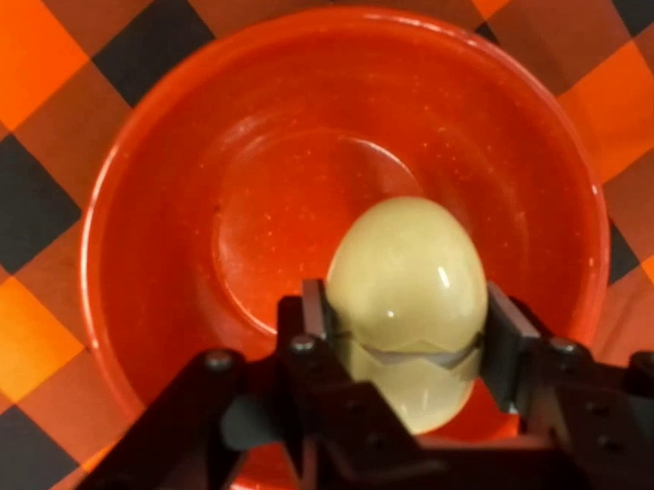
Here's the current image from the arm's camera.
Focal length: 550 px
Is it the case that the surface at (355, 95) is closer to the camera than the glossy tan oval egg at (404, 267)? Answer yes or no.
no
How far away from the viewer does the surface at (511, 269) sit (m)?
0.213 m
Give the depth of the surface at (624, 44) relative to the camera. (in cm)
21.6 cm
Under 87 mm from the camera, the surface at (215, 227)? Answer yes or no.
no
